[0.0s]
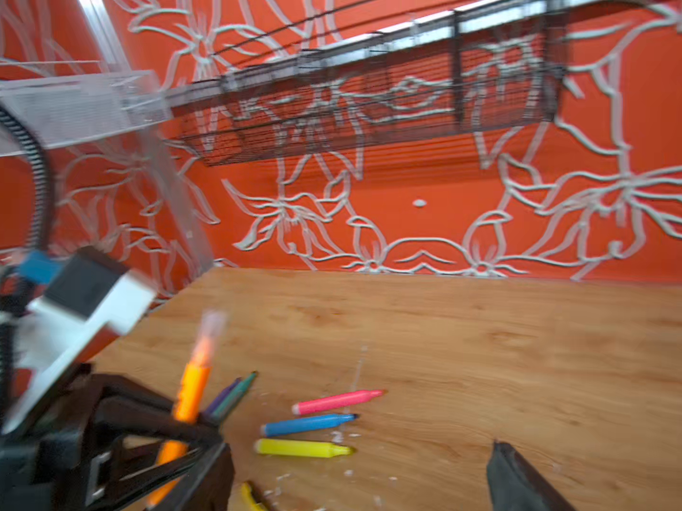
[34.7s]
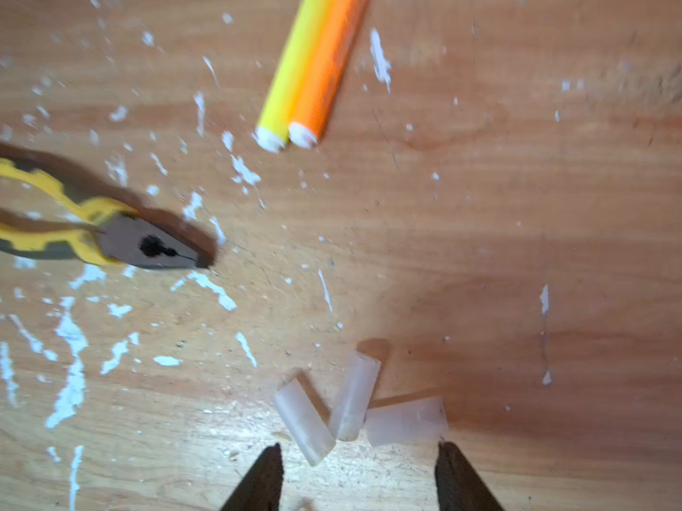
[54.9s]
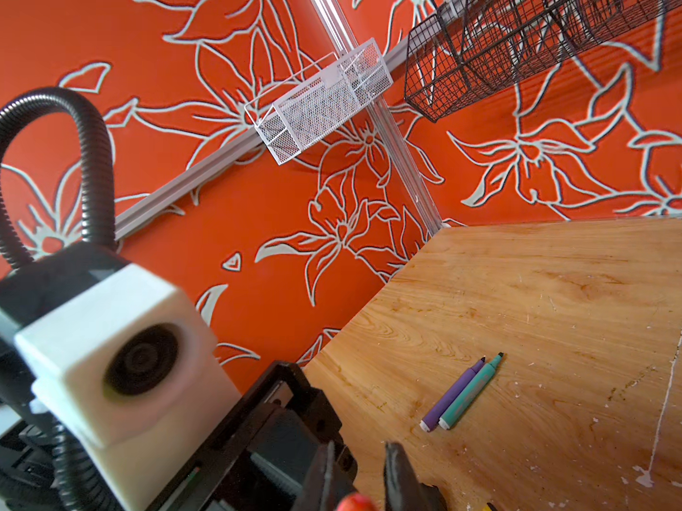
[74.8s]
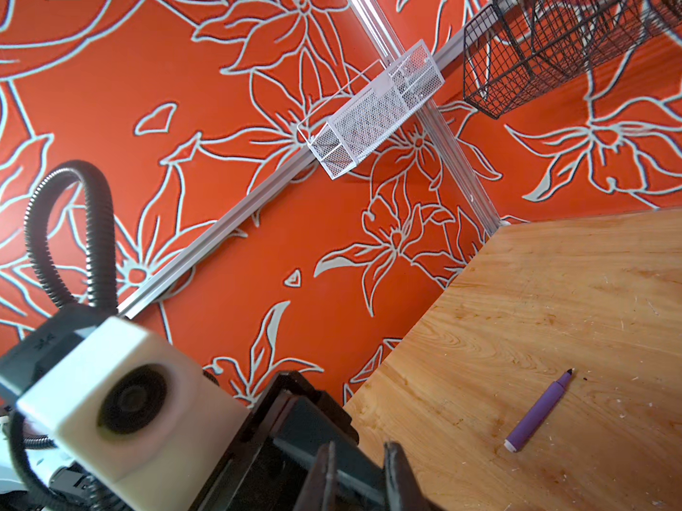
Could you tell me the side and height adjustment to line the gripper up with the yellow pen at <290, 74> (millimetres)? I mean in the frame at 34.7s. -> left 32; up 100
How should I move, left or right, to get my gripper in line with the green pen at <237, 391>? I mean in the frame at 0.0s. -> left
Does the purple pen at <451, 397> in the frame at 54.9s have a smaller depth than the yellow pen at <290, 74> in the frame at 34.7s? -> nope
